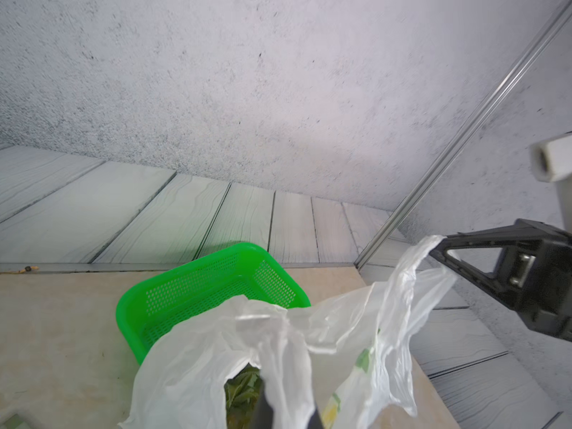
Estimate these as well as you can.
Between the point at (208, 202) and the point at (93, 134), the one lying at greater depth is the point at (208, 202).
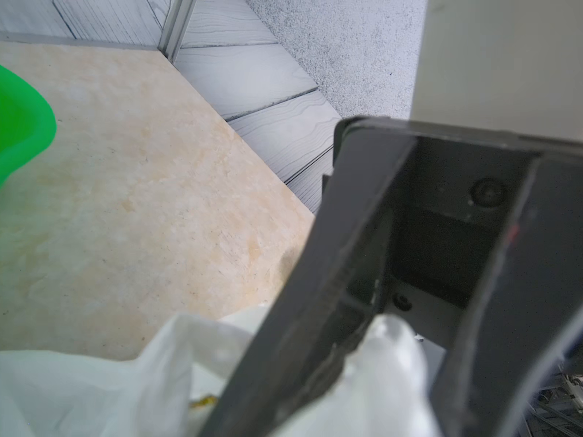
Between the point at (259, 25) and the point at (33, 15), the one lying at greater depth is the point at (259, 25).
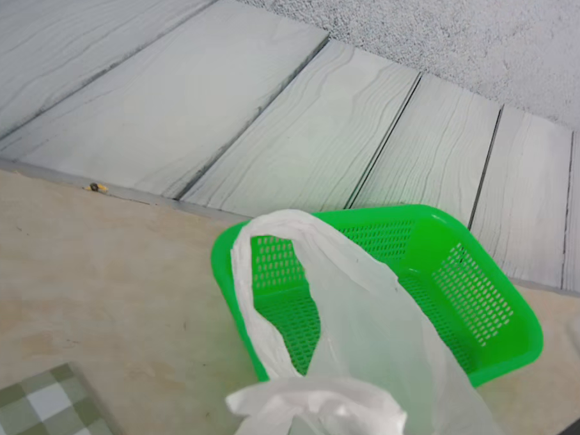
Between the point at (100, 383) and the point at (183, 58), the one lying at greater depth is the point at (183, 58).
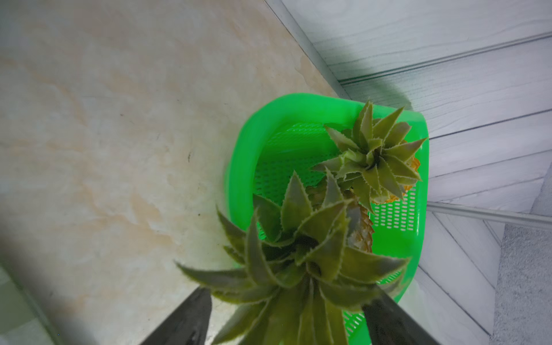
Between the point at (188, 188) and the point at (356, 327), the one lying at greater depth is the point at (356, 327).
